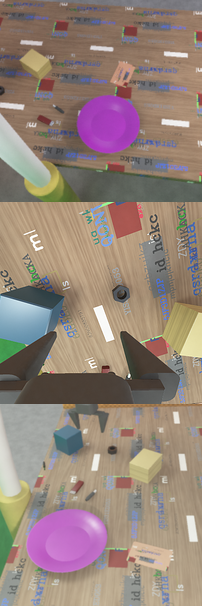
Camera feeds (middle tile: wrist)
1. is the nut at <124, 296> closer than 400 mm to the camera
Yes.
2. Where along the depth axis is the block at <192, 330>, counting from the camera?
Approx. 166 mm.
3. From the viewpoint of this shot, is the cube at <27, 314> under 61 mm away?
No.
